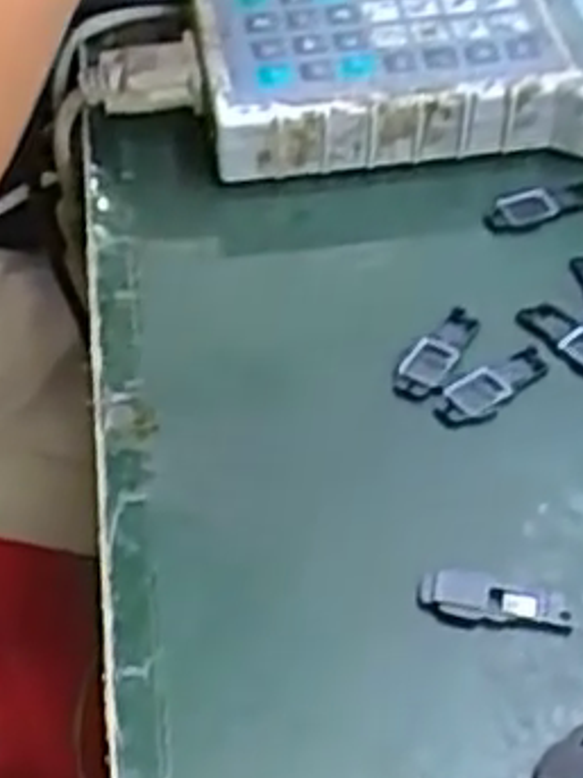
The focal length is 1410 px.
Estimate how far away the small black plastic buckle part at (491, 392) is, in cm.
43.3
